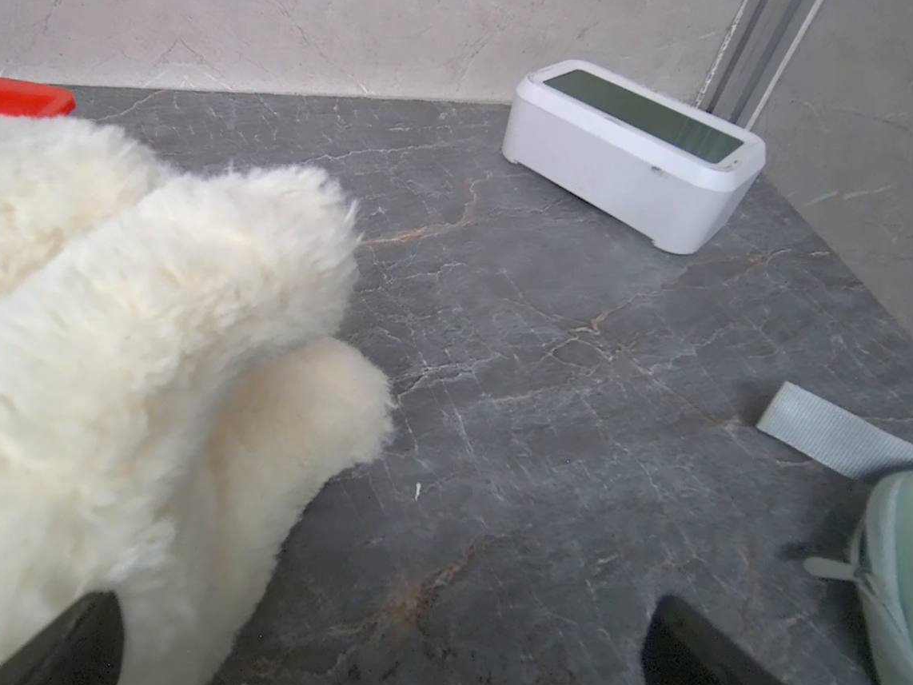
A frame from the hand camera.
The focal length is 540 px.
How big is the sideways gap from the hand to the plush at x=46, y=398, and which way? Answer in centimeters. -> 5.8 cm to the left
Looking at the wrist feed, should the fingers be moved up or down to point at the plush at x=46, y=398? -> up
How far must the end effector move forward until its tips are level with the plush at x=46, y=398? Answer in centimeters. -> about 1.5 cm
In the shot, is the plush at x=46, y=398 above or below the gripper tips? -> above
